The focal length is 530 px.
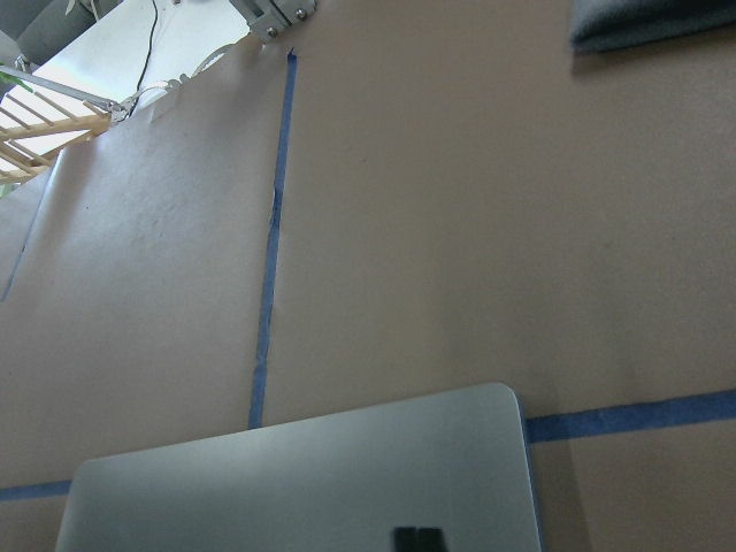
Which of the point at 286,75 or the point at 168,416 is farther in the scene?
the point at 286,75

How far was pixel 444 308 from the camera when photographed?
0.268m

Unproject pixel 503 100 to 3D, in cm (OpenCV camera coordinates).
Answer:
(7.7, -10.1, 30.8)

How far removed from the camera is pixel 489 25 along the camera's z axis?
34.3 cm

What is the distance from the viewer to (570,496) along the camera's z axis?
0.659ft

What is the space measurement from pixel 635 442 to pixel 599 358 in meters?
0.035

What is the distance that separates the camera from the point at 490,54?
1.085ft

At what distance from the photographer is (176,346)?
1.238 feet

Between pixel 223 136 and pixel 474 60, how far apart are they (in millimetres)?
240

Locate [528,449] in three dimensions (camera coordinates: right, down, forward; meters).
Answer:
(0.063, 0.070, 0.212)

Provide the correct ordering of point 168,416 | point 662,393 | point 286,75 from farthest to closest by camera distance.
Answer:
1. point 286,75
2. point 168,416
3. point 662,393

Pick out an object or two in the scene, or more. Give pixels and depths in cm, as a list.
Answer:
- lid (312, 482): 25.8 cm

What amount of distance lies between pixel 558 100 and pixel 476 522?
215 millimetres

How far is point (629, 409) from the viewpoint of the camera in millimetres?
203

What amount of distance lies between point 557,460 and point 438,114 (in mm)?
215

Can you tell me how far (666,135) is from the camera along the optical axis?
0.798 feet

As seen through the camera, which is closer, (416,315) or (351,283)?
(416,315)

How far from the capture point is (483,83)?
0.323 meters
